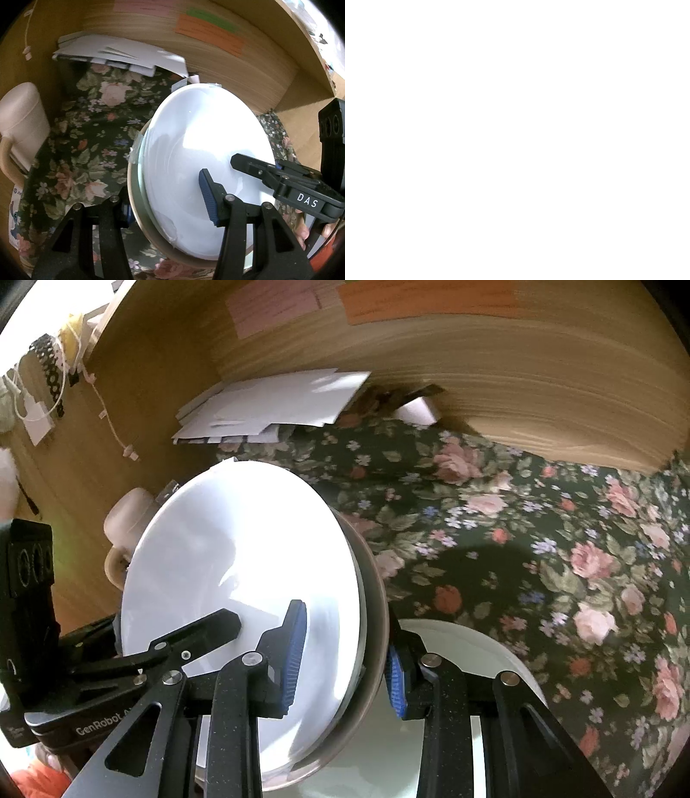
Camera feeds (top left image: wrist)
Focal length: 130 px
[request] Kindly provide the distance between the wooden wall bearing coloured notes near (211,36) and the white bowl near (204,140). (Unit: centimetres) Answer in a sentence.
[reply] Between the wooden wall bearing coloured notes near (211,36) and the white bowl near (204,140), the distance is 32 cm.
[request] Depth to the pale green plate near (141,189), please. (Unit: centimetres) Answer in a sentence.
[reply] The pale green plate near (141,189) has a depth from the camera of 8 cm.
[request] What depth does the camera see the wooden wall bearing coloured notes near (211,36) at (centimetres)? Answer in a sentence.
[reply] The z-distance from the camera to the wooden wall bearing coloured notes near (211,36) is 27 cm.
[request] Work out how far the white bowl near (204,140) is from the camera's viewpoint. (Unit: centimetres) Answer in a sentence.
[reply] The estimated depth of the white bowl near (204,140) from the camera is 14 cm.
